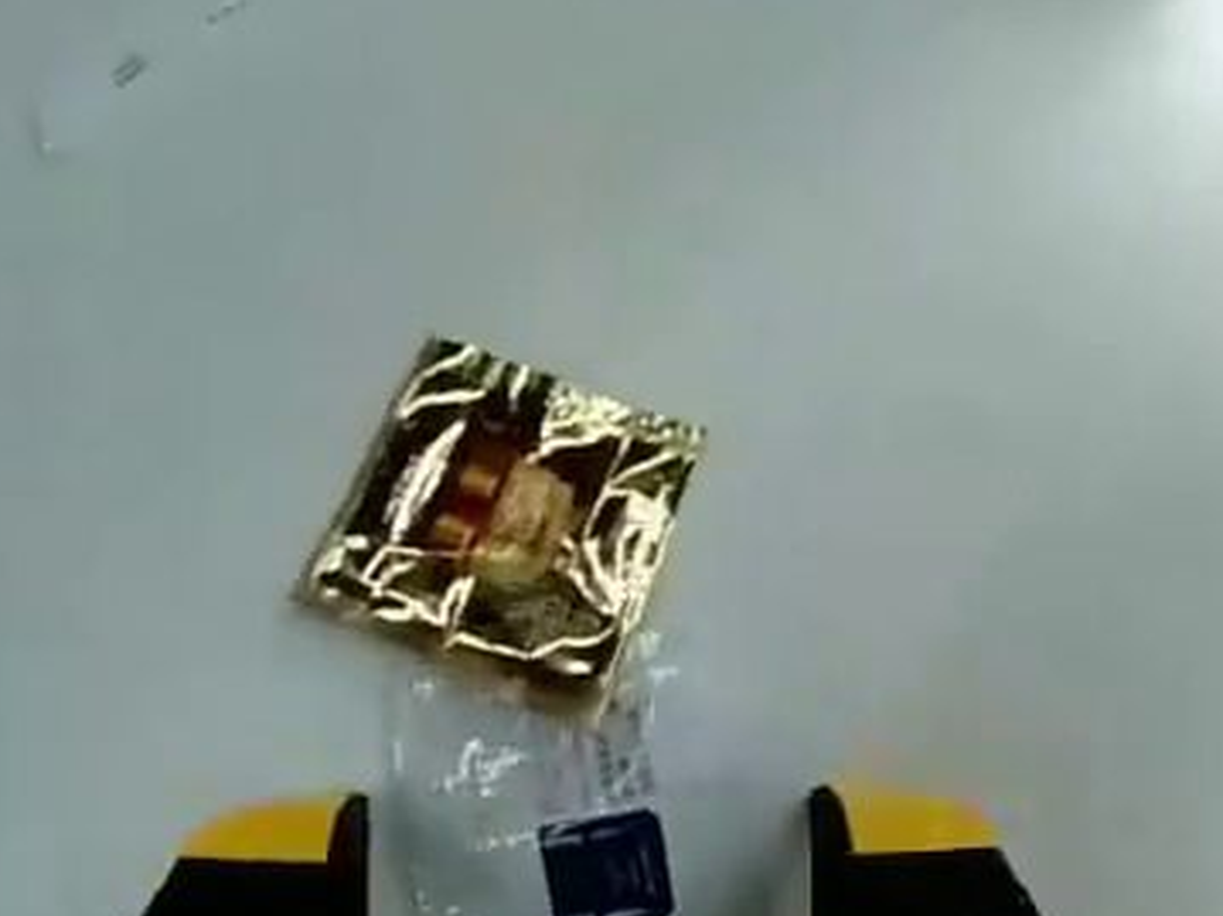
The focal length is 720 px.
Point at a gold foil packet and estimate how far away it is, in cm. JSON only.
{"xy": [502, 529], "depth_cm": 13.7}
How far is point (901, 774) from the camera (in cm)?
12.1
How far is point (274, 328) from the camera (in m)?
0.154
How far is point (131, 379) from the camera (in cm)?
15.2
